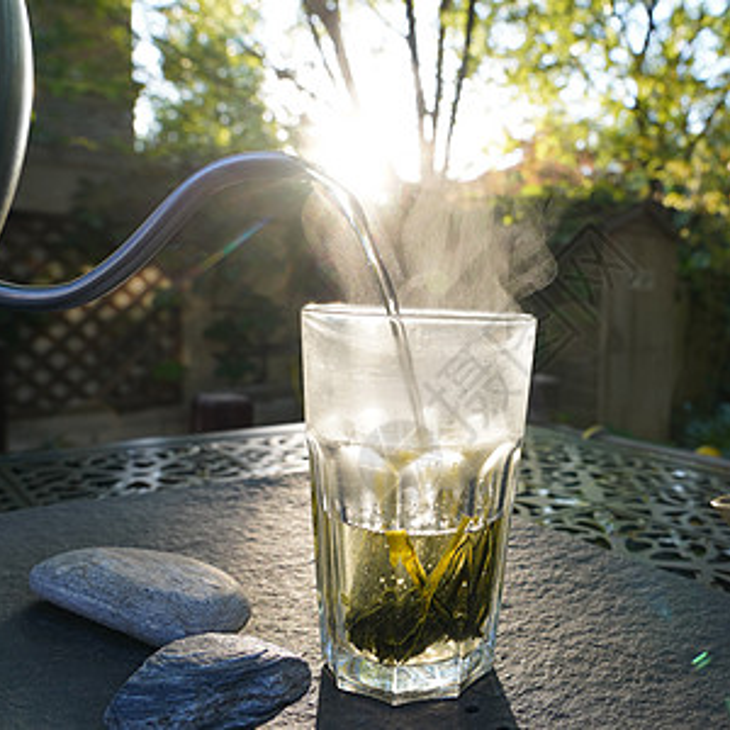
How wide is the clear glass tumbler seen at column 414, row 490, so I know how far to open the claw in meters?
About 0.076 m

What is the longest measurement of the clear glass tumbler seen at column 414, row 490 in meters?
About 0.148 m

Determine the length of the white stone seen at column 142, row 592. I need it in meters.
About 0.094 m

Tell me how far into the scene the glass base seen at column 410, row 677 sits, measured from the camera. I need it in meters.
About 0.345 m

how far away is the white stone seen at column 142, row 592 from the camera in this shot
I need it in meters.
About 0.386 m

